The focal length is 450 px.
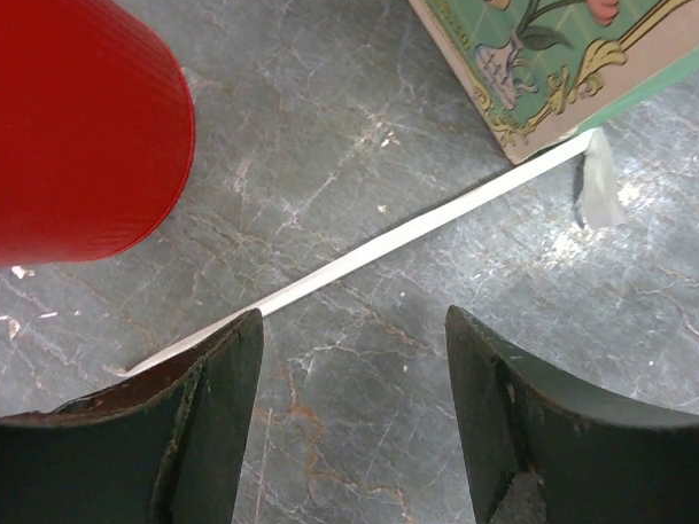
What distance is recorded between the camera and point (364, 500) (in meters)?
0.182

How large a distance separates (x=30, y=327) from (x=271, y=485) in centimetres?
12.2

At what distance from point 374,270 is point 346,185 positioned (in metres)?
0.035

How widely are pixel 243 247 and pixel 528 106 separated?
0.114 metres

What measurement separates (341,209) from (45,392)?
0.492 ft

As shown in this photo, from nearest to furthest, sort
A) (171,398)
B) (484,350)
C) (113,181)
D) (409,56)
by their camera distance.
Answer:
(171,398)
(484,350)
(113,181)
(409,56)

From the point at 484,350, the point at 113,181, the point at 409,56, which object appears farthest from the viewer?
the point at 409,56

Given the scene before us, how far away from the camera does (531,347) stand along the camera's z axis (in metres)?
0.170

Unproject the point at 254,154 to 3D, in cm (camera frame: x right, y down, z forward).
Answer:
(-3.7, -4.2, 17.7)

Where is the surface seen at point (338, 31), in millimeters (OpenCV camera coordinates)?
(-4, -88, 171)

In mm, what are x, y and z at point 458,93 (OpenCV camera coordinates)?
(41, -63, 167)

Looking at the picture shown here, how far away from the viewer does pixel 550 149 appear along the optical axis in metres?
0.161

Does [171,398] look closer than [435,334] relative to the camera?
Yes

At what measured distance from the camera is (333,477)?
0.598 ft

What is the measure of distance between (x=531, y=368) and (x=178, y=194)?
14.6 centimetres

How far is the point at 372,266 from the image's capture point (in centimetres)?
17.5

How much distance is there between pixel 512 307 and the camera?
6.70 inches

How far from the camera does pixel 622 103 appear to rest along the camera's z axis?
101 millimetres

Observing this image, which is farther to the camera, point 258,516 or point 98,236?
point 258,516

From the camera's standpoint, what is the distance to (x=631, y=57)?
82 millimetres

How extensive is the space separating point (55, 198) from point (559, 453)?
0.443 feet

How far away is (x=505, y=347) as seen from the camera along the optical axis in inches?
4.18
